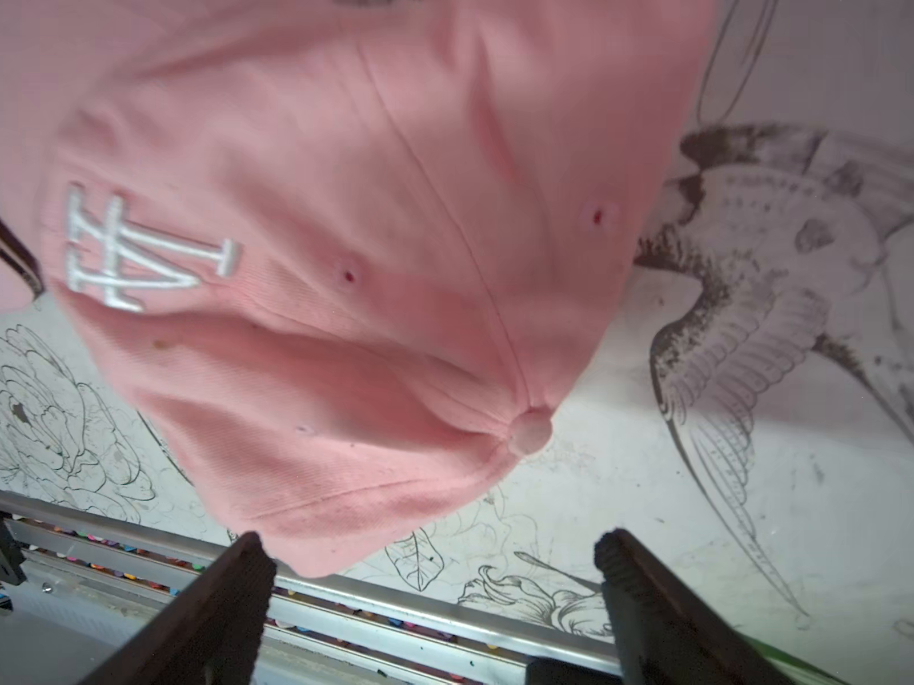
Prompt: Sweeping the pink cap at (348, 196) away from the white embroidered monogram at (116, 234) means moving it which way in the image, right or left?
Response: Right

Prompt: Which direction would be a mistaken instruction for sliding from the white embroidered monogram at (116, 234) over to the pink cap at (348, 196) in this image, right or left?
Response: Left

